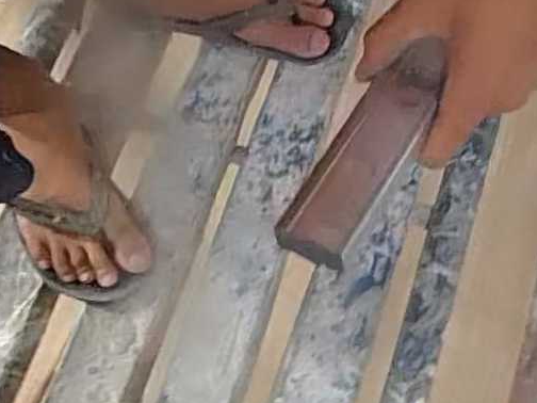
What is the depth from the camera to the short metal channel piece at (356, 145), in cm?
32.1
